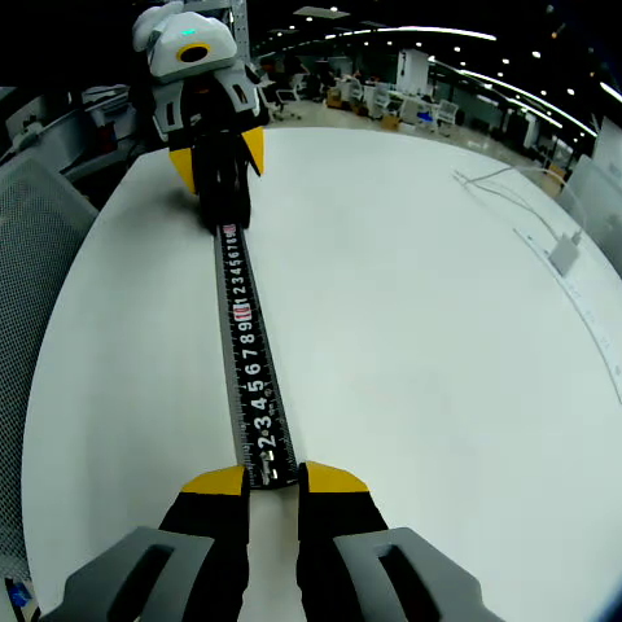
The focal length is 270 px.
(1) Teleop here, how wide is the tape measure @ (259, 417) so I can set the jaws? [inches] No need to be exact.
Solution: approximately 1 in
